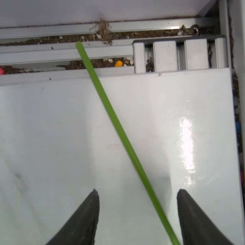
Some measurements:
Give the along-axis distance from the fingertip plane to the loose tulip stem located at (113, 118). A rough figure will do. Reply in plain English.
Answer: About 0.03 meters.
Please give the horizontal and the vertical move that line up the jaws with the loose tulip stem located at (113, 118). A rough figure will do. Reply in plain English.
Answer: Correction is 0.02 meters left and 0.04 meters up.
